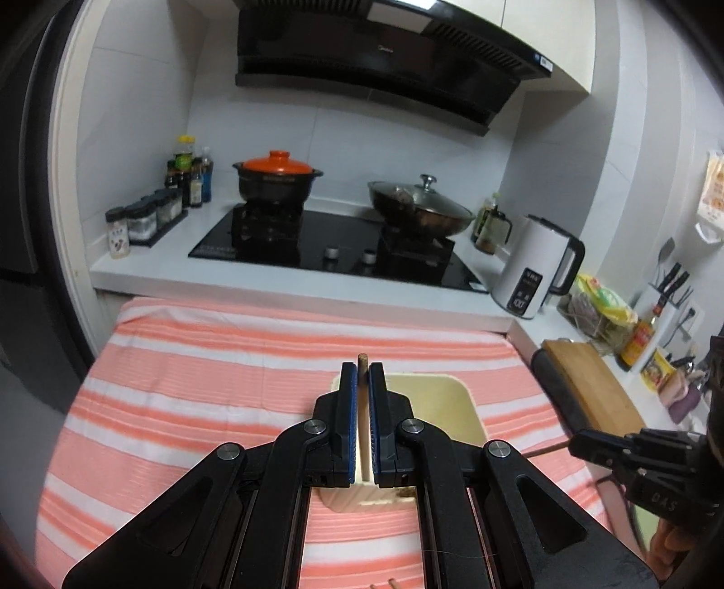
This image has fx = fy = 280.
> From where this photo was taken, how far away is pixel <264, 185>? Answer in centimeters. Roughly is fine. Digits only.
62
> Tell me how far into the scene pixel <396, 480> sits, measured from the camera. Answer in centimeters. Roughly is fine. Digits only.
6
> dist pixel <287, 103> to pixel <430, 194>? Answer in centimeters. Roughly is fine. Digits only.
59
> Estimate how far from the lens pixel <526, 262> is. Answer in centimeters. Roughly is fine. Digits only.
58
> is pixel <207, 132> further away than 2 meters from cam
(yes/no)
no
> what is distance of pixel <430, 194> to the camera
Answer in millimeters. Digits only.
725
